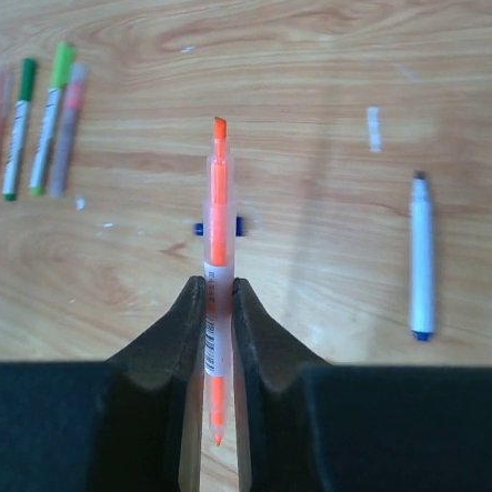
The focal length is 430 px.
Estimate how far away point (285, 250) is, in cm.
26.9
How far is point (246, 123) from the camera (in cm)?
29.0
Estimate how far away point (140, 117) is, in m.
0.344
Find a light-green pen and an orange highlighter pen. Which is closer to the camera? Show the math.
Light-green pen: pixel (64, 51), depth ≈ 38.8 cm
Orange highlighter pen: pixel (220, 204), depth ≈ 12.8 cm
Compare the depths: 12.8 < 38.8
Answer: orange highlighter pen
